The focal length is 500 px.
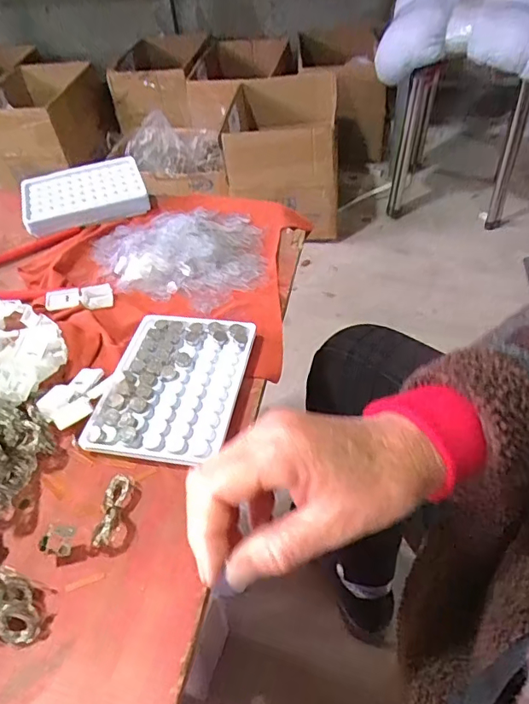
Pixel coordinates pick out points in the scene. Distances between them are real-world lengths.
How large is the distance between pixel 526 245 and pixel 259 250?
1117mm

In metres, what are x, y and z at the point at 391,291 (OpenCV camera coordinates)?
(0.303, -0.146, 1.196)

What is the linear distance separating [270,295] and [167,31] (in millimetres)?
2122

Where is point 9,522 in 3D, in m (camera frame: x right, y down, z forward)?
(-0.155, 0.104, 0.305)

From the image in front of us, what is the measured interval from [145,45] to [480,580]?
7.897 feet

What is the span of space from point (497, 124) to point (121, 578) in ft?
6.418

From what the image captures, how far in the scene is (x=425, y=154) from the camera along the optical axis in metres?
1.711

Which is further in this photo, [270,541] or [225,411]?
[225,411]

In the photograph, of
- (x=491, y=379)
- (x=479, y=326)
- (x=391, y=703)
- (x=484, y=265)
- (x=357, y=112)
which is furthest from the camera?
(x=357, y=112)

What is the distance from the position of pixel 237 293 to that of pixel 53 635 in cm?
28.8

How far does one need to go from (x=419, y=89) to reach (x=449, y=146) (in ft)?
1.432

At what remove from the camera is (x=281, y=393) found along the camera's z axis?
1.005m

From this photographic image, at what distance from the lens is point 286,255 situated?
49.0 centimetres

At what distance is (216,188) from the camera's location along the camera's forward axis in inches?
57.77

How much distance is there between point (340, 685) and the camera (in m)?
0.694

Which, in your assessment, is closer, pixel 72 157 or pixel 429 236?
pixel 429 236

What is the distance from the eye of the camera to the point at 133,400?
1.150ft

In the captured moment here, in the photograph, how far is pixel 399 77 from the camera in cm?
125.6

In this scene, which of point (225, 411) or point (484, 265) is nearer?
point (225, 411)

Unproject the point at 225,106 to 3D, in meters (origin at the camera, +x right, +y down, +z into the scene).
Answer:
(-0.110, -0.696, 1.418)

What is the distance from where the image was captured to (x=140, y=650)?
0.253m

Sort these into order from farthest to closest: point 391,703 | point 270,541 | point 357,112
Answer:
point 357,112 > point 391,703 > point 270,541

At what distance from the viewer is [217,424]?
340mm
